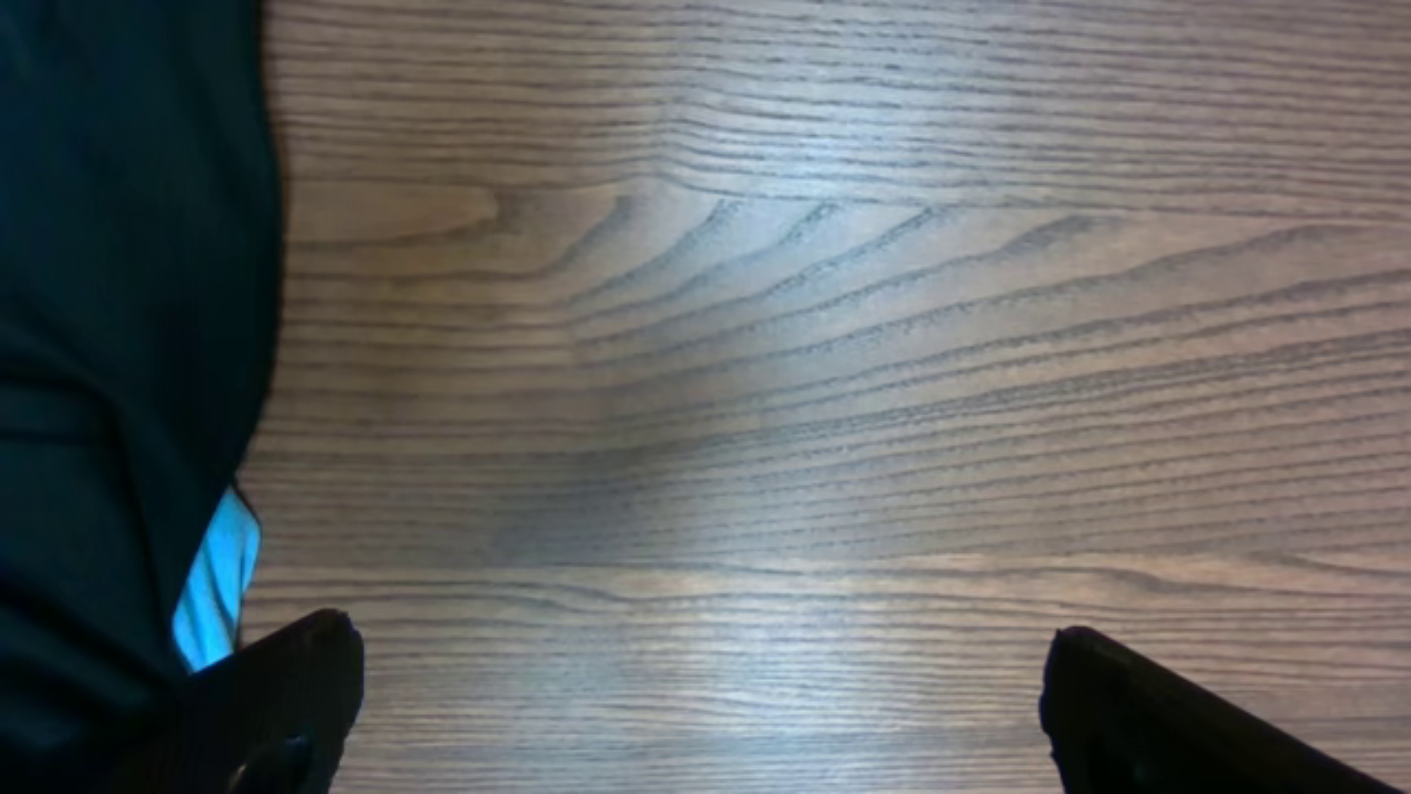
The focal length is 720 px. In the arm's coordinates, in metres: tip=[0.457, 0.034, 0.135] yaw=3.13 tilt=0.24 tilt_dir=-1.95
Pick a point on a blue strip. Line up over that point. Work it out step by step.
Blue strip: pixel (219, 578)
Going straight down, the gripper lands at: (665, 404)
Gap right in the image ~ -0.139 m
Gap up in the image ~ -0.053 m
Image right, in the arm's axes = (cos(yaw), sin(yaw)) = (cos(3.13), sin(3.13)) = (-1.000, 0.012)
Image up, in the arm's axes = (-sin(yaw), cos(yaw)) = (-0.012, -1.000)
Move = gap right * image right + gap up * image up = -0.139 * (-1.000, 0.012) + (-0.053) * (-0.012, -1.000) = (0.140, 0.051) m
Goal = tip + move = (0.457, 0.034) + (0.140, 0.051) = (0.597, 0.085) m
Distance to move = sqrt(0.140**2 + 0.051**2) = 0.149 m
Lined up already (within 0.02 m)? 0.149 >= 0.02, so no
